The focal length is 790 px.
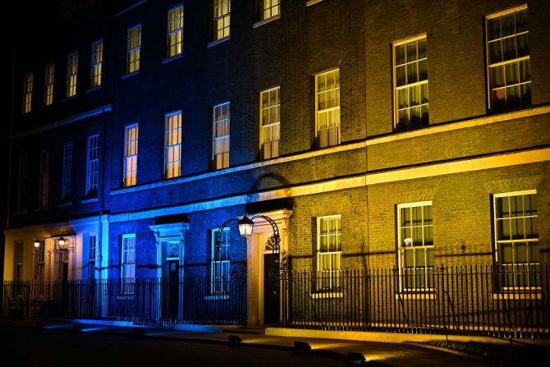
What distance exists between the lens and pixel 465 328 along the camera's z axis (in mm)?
17219

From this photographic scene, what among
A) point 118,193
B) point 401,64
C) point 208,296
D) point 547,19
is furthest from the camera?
point 118,193

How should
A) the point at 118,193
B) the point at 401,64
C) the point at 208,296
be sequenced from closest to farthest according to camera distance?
the point at 401,64 → the point at 208,296 → the point at 118,193

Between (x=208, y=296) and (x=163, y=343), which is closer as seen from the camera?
(x=163, y=343)

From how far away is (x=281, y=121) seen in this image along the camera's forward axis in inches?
901

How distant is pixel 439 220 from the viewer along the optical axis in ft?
60.3

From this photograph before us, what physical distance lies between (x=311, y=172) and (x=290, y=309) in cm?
379

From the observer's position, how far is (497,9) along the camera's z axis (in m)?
17.7

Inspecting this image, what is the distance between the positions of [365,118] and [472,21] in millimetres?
3737

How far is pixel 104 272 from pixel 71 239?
10.0 ft

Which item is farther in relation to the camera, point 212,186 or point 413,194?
point 212,186

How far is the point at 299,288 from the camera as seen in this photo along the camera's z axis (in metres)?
21.5

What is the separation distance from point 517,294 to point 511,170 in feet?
8.73

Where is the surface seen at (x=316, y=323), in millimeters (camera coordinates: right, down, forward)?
(1084, 3648, 20703)

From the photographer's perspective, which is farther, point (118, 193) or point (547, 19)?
point (118, 193)

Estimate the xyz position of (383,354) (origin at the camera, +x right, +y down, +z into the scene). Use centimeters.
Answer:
(205, 322, 1495)

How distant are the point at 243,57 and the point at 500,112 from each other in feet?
31.1

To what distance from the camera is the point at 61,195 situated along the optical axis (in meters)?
32.5

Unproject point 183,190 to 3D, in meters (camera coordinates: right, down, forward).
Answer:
(-3.03, 0.22, 26.25)

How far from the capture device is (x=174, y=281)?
2677 cm

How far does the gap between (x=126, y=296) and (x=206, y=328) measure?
5975 mm

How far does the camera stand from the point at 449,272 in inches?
711

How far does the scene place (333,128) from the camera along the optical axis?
70.7 feet
